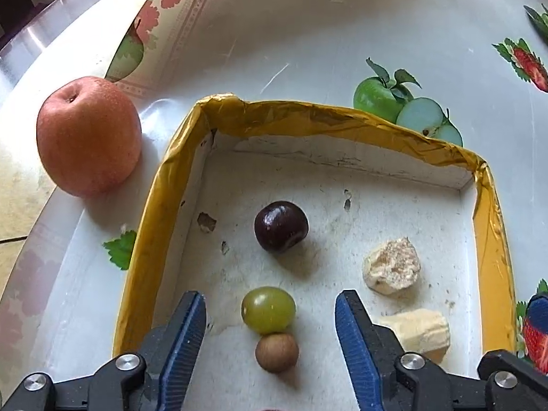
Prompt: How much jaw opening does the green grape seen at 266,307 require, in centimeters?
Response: 2.6 centimetres

